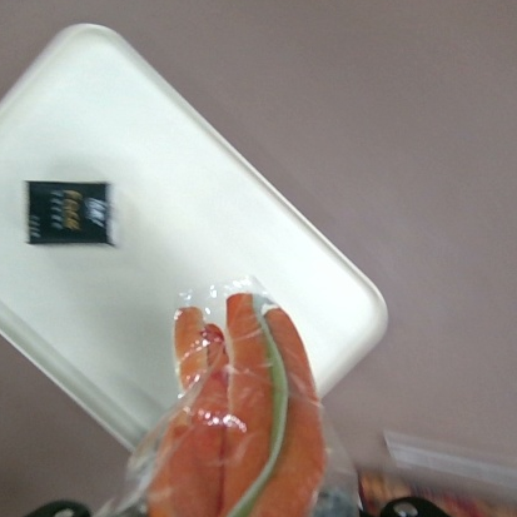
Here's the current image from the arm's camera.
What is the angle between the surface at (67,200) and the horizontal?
~6°
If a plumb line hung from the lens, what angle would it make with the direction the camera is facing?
~1°
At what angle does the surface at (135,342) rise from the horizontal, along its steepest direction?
~0°
